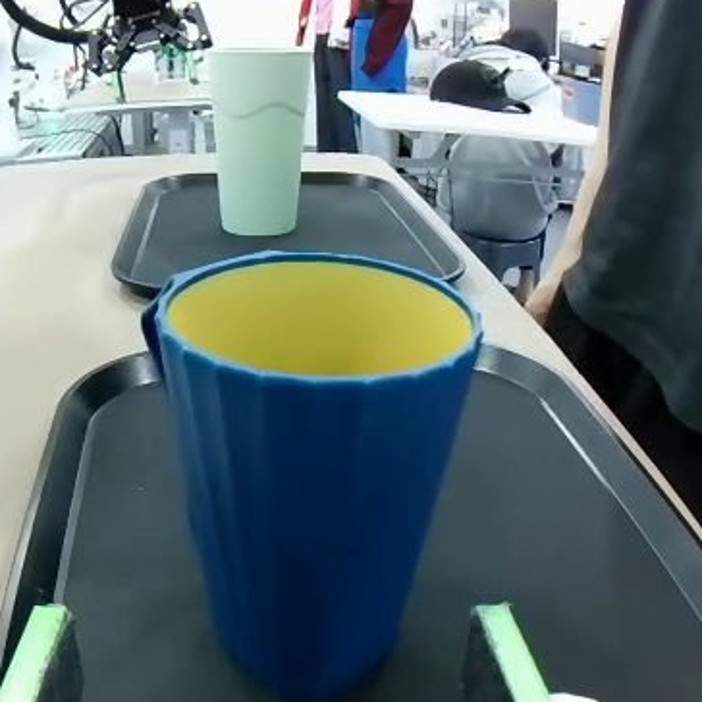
### Find the distance between the dark blue mug and the camera. Use cm. A rough figure will do. Return JSON.
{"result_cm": 15}

### The tall pale green tumbler — how wide is it in reality in cm? A rough figure will do. Return JSON.
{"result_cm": 7}

### What's the as-the-crow-flies distance from the dark blue mug seen at (315, 463) to the tall pale green tumbler seen at (259, 135) in cm? A rough figure will do. Return JSON.
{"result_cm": 45}

